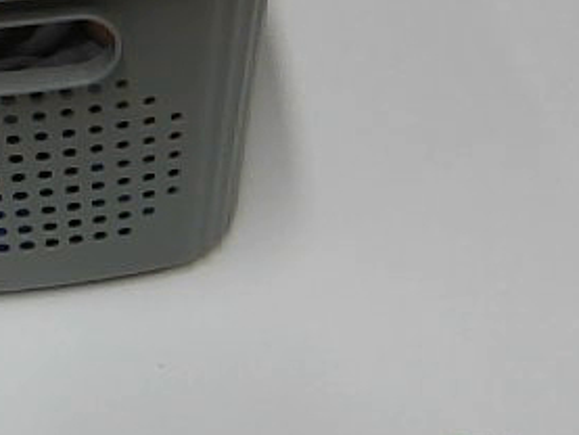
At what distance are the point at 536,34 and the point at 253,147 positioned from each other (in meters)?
0.19

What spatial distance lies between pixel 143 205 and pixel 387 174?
0.491ft

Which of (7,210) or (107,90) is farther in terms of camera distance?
(7,210)

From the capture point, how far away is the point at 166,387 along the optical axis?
422 mm

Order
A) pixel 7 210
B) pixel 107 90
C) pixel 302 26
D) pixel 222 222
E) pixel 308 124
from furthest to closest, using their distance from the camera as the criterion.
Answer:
1. pixel 302 26
2. pixel 308 124
3. pixel 222 222
4. pixel 7 210
5. pixel 107 90

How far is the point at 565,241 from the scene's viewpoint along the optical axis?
503mm

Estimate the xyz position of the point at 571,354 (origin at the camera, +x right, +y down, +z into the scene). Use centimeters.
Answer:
(11.7, 5.8, 45.7)

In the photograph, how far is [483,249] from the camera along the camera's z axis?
493mm

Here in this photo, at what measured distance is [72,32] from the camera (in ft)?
1.15

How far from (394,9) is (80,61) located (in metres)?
0.30

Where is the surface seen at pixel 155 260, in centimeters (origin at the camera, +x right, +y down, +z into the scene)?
(-5.9, 1.9, 45.2)

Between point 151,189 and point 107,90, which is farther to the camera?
point 151,189

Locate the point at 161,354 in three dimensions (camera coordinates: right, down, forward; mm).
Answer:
(-54, 58, 433)

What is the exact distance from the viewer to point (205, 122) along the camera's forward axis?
0.40m

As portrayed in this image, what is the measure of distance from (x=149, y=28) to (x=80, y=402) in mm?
159

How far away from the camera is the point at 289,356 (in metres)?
0.44

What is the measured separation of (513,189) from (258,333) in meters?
0.16

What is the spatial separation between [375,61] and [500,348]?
194 mm

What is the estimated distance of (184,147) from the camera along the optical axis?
1.317 ft

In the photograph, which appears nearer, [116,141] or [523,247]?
[116,141]

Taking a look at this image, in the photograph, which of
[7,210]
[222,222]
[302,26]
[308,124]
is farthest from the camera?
[302,26]

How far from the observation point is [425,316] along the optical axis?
1.518 feet

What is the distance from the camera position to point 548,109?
22.32 inches
